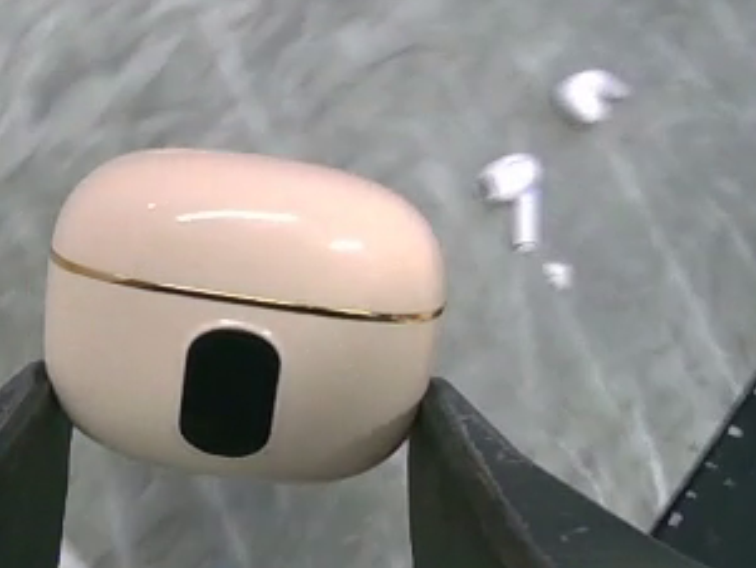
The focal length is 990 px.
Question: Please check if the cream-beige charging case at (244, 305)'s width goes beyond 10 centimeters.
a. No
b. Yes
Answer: a. No

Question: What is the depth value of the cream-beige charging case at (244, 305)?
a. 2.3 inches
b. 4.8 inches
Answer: b. 4.8 inches

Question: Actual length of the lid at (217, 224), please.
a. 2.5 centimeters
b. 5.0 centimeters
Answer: b. 5.0 centimeters

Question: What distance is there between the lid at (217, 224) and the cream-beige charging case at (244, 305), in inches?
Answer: 0.4 inches.

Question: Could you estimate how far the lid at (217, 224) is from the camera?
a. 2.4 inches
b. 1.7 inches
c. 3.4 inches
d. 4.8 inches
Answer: d. 4.8 inches

